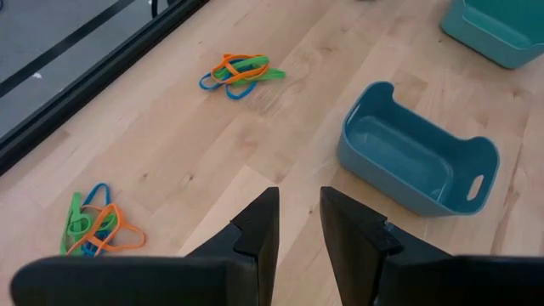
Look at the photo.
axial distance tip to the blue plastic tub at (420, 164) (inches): 8.4
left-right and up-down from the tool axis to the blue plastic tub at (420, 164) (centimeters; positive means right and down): 16.7, 6.8
